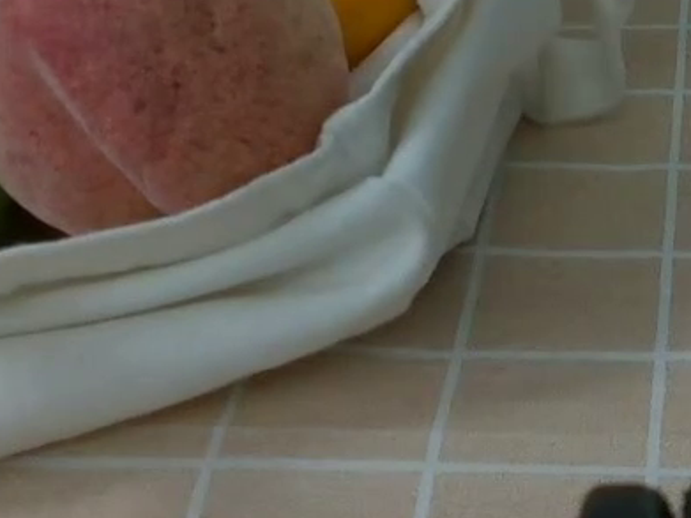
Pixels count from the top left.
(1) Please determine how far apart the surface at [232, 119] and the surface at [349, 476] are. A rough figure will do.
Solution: 8cm.
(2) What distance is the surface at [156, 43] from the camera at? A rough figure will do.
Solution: 33cm.
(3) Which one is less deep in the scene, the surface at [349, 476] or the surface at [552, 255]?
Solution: The surface at [349, 476].
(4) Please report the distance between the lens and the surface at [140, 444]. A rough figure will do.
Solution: 38cm.
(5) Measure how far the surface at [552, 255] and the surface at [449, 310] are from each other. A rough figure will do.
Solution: 3cm.
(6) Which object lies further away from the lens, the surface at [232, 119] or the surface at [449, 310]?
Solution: The surface at [449, 310].
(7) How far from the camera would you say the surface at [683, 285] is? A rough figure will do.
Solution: 40cm.
